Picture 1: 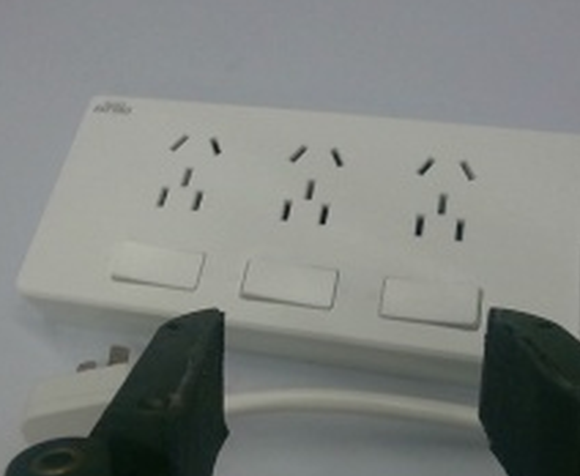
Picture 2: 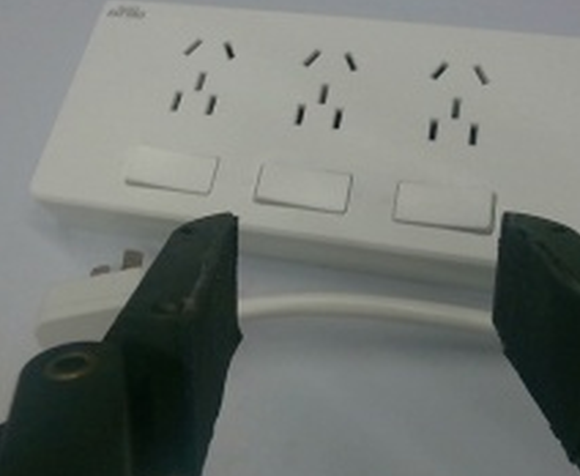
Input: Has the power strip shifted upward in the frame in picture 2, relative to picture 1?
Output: Yes.
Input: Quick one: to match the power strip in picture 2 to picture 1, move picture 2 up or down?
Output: Down.
